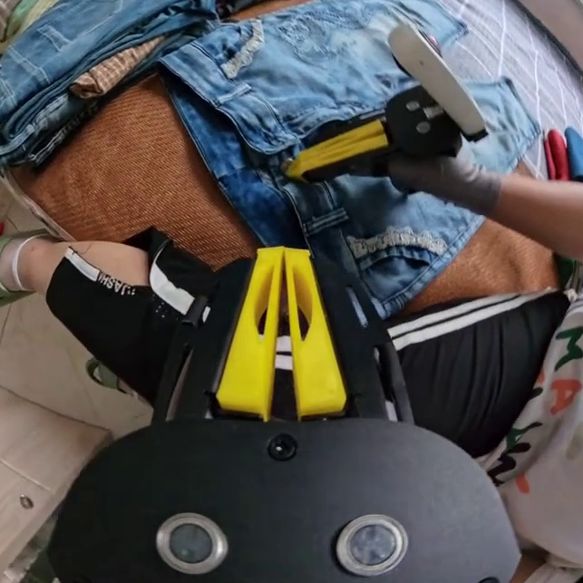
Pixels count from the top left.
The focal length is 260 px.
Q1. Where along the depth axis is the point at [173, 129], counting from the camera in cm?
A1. 43.5

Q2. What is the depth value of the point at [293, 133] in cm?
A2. 46.1

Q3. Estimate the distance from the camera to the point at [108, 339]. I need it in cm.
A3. 35.8

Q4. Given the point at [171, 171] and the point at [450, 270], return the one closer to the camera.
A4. point at [171, 171]

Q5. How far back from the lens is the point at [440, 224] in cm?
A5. 55.1

